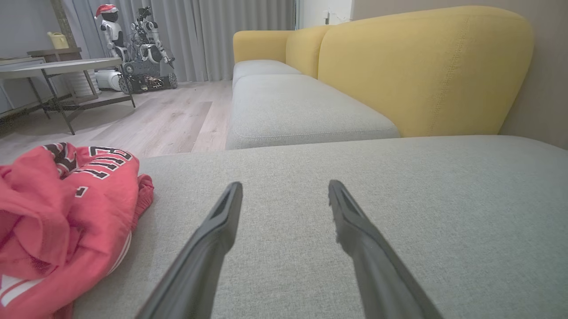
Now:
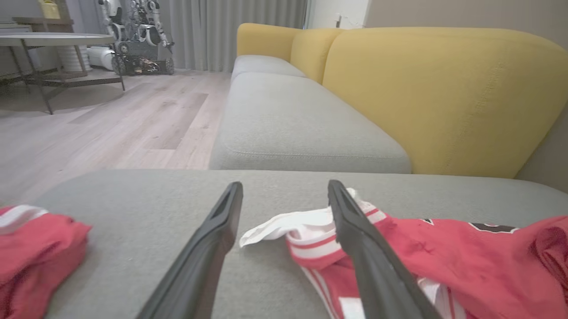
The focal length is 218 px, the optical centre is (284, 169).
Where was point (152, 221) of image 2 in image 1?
[195, 177]
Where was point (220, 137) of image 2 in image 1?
[232, 129]
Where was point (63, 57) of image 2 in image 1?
[74, 83]
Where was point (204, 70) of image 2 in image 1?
[205, 80]
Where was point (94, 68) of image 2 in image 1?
[103, 91]
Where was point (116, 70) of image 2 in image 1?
[124, 90]
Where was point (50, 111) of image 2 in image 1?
[72, 132]
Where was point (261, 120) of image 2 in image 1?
[264, 111]
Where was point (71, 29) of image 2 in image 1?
[79, 56]
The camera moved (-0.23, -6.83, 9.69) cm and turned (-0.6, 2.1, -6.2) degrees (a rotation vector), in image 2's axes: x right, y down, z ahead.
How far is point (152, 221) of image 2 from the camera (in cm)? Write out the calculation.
In image 1: (195, 177)
Lens distortion: small
Corrected for the turn = (195, 177) rotated by (0.6, -2.1, 6.2) degrees = (185, 165)
Disparity in y = 165 - 221 = -56 px
Pixels from centre = 165 - 169 = -4 px
Depth = (focal length · move down - pixels from centre · move ahead) / disparity = (218 · (-6.83) - (-4) · 9.69) / (-56) = (-1488.94 - (-38.76)) / (-56) = -1450.18 / (-56) = 25.9 cm
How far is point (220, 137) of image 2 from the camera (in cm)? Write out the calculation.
In image 1: (232, 129)
Lens distortion: small
Corrected for the turn = (232, 129) rotated by (0.6, -2.1, 6.2) degrees = (228, 120)
Disparity in y = 120 - 137 = -17 px
Pixels from centre = 120 - 169 = -49 px
Depth = (focal length · move down - pixels from centre · move ahead) / disparity = (218 · (-6.83) - (-49) · 9.69) / (-17) = (-1488.94 - (-474.81)) / (-17) = -1014.13 / (-17) = 59.7 cm
